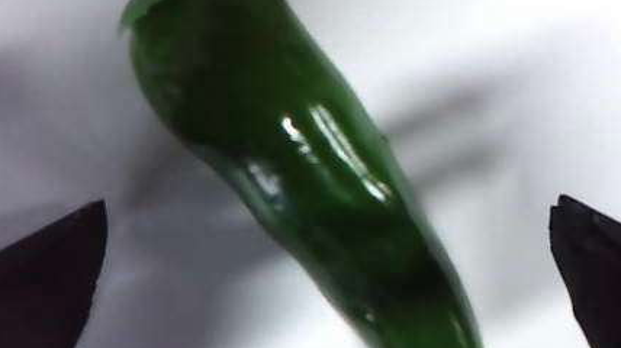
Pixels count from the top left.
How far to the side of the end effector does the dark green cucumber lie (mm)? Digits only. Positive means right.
-7
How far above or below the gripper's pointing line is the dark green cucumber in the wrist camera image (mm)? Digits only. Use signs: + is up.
19
